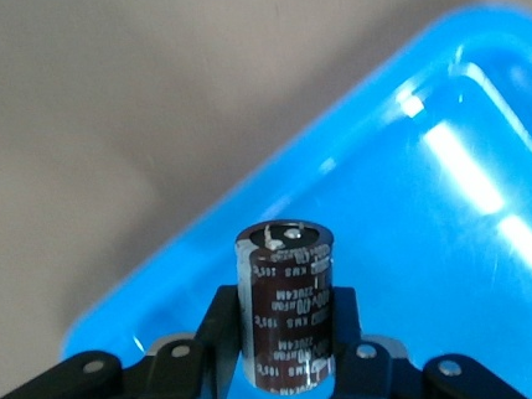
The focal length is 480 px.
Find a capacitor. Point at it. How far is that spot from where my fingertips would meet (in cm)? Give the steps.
Where the fingertips would meet: pixel (285, 331), depth ~ 16.4 cm
Capacitor: pixel (284, 304), depth ~ 13.0 cm
Forward = object depth - fingertip depth = 13.0 - 16.4 = -3.4 cm
Right of the fingertips ~ 0.2 cm
Down from the fingertips ~ -2.0 cm
Distance = sqrt(forward**2 + right**2 + down**2) = sqrt((-3.4)**2 + 0.2**2 + (-2.0)**2) = 3.9 cm
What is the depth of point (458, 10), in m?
0.21
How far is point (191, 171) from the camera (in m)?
0.22
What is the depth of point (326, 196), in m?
0.22
